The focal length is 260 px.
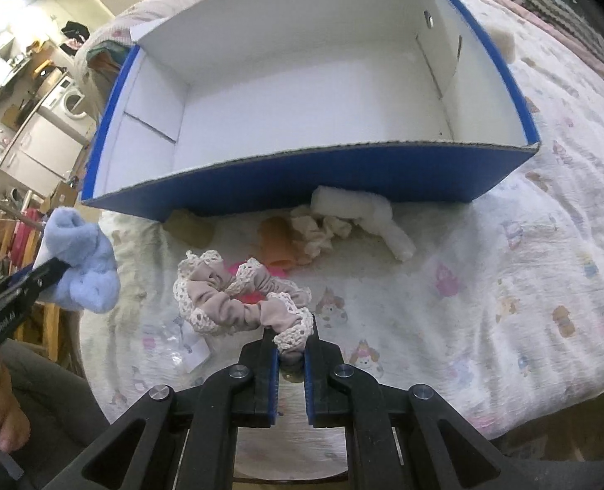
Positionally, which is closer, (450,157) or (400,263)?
(450,157)

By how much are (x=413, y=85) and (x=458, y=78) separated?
6.7 cm

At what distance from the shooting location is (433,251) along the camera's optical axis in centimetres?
17.7

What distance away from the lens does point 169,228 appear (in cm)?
22.5

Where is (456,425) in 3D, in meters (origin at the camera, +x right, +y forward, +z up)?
(0.042, 0.045, -0.047)

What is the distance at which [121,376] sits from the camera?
0.204 m

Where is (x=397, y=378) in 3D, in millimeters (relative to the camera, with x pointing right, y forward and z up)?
(67, 151, -91)

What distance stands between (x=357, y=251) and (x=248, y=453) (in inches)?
7.52

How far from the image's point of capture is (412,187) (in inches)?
6.24

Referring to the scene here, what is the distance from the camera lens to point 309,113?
0.239 meters

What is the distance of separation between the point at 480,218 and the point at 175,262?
0.948 feet

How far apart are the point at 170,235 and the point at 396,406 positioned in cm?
27.0

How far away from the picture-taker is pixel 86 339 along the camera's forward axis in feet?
0.737

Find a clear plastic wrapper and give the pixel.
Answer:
[189, 344]

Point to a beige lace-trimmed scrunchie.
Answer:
[234, 298]

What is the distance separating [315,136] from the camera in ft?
0.767

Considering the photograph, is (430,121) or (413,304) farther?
(430,121)

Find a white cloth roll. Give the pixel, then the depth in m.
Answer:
(358, 215), 0.173 m

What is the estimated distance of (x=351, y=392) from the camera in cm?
6.3

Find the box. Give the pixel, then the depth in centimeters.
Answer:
(312, 178), 14.8 centimeters

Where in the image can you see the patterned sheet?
(520,282)
